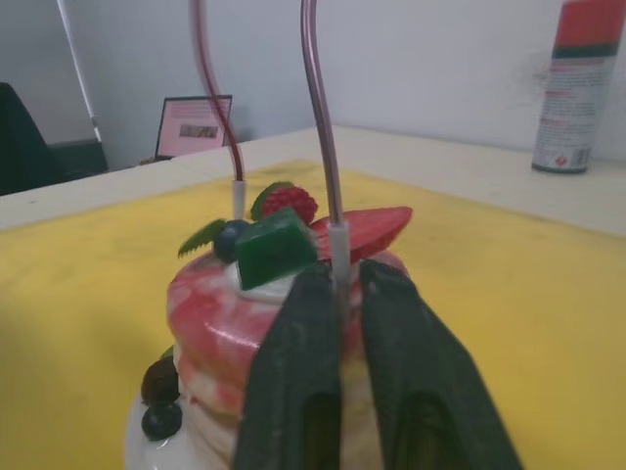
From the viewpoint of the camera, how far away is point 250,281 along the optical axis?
0.106 m

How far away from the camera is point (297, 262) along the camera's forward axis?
0.104 meters

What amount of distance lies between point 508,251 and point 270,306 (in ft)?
0.830

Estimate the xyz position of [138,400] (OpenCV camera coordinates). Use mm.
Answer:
(-70, 68, 152)

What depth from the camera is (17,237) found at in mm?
370

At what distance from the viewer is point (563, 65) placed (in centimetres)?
42.1

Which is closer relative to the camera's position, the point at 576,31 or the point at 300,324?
the point at 300,324

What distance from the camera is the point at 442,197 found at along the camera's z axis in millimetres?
412

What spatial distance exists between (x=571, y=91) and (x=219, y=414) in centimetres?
49.3

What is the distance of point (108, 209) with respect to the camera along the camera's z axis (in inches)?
17.07

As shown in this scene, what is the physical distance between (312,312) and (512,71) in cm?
62.5

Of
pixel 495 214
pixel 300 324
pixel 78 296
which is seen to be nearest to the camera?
pixel 300 324

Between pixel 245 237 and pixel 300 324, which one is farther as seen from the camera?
pixel 245 237

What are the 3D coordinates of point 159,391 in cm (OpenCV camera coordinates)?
(-5.8, 6.0, 14.3)

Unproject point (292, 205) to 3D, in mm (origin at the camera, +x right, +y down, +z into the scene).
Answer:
(-7, -9, 133)

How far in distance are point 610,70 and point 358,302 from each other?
487 mm

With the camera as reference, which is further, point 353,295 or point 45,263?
point 45,263

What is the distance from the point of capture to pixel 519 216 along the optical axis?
35.5 centimetres

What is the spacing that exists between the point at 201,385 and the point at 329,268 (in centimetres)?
4.9

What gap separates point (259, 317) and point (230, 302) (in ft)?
0.039

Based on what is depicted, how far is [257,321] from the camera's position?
9.9cm

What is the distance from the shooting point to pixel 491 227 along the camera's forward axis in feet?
1.098

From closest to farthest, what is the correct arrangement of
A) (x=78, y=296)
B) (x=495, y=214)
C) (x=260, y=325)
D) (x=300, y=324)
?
1. (x=300, y=324)
2. (x=260, y=325)
3. (x=78, y=296)
4. (x=495, y=214)
